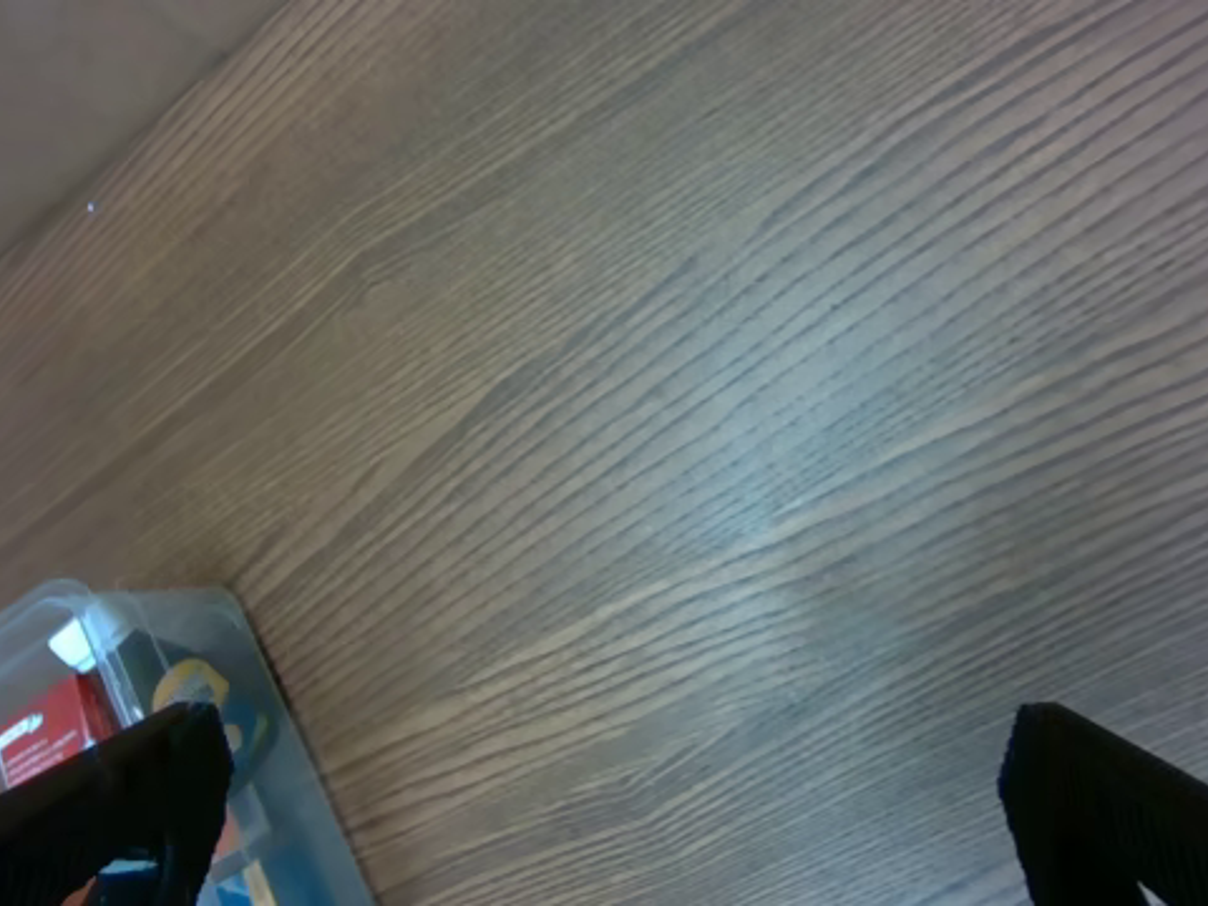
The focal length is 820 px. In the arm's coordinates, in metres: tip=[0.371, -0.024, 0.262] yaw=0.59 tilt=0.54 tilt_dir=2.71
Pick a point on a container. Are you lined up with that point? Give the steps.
Container: pixel (149, 650)
Going straight down, the gripper lands at: (795, 545)
Error right in the image ≈ -0.293 m
Error up in the image ≈ -0.054 m
Image right, in the arm's axes = (cos(yaw), sin(yaw)) = (cos(0.59), sin(0.59)) = (0.831, 0.556)
Image up, in the arm's axes = (-sin(yaw), cos(yaw)) = (-0.556, 0.831)
Move = error right × image right + error up × image up = -0.293 × (0.831, 0.556) + (-0.054) × (-0.556, 0.831) = (-0.213, -0.208) m
Target = tip + move = (0.371, -0.024) + (-0.213, -0.208) = (0.158, -0.232) m
Distance to move = √((-0.213)² + (-0.208)²) = 0.298 m
Lined up (within 0.02 m)? 0.298 ≥ 0.02, so no
